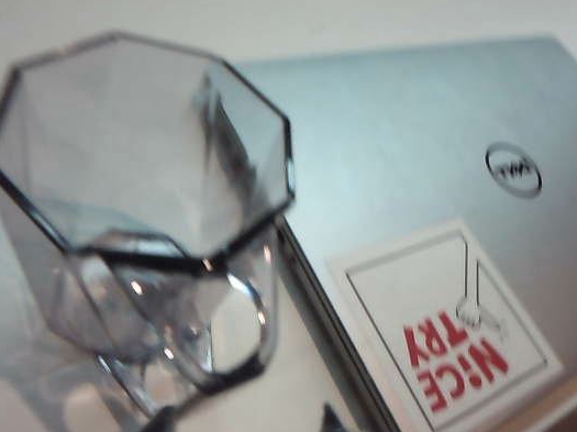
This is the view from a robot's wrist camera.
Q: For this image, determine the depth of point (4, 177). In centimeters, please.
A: 11.3
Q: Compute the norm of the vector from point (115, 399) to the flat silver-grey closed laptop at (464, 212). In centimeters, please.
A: 19.5
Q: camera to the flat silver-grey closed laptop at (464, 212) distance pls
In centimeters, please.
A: 27.3
